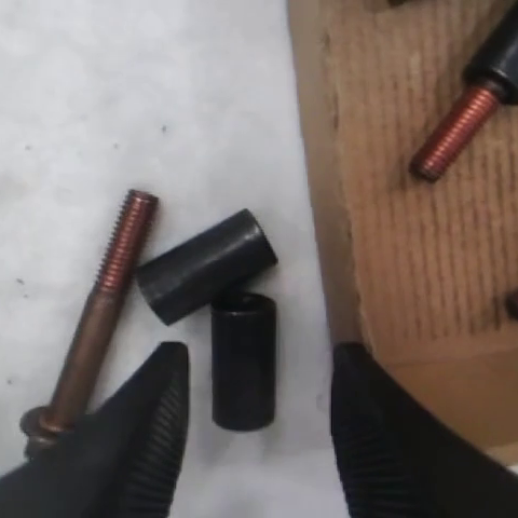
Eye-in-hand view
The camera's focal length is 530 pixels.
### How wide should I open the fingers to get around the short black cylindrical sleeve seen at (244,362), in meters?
Approximately 0.017 m.

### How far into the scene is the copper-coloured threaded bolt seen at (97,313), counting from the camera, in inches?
Maybe 5.4 in.

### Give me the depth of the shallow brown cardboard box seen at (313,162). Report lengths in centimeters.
The shallow brown cardboard box seen at (313,162) sits about 14.2 cm away.

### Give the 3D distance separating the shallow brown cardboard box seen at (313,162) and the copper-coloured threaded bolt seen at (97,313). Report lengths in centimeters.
Best guess: 6.9 cm.

